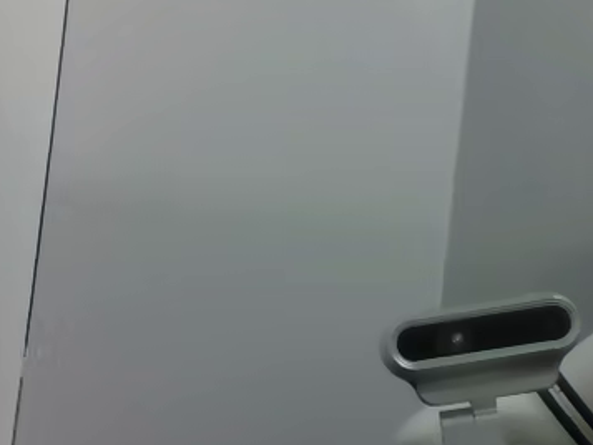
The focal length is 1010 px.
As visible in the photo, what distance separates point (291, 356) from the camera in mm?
903

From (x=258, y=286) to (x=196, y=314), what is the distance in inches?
2.47

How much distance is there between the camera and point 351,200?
88.7 centimetres

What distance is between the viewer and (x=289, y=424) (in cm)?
90.6

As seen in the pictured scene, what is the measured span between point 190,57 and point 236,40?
0.044m

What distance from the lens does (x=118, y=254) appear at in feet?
3.017

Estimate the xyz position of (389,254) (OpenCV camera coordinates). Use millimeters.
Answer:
(81, 28, 885)

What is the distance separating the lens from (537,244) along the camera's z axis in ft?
3.389

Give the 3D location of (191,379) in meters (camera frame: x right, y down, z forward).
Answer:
(-0.095, 0.143, 0.916)

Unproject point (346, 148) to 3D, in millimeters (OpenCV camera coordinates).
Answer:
(43, -65, 885)

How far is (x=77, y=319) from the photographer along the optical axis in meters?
0.928

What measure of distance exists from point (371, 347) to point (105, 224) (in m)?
0.265

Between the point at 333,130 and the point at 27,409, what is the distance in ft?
1.260

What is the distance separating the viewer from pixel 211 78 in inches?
35.32

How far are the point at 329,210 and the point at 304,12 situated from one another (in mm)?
173

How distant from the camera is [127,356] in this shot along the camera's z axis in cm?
92.3

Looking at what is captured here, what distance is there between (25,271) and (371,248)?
1.049 feet

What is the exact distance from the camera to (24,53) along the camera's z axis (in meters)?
0.870
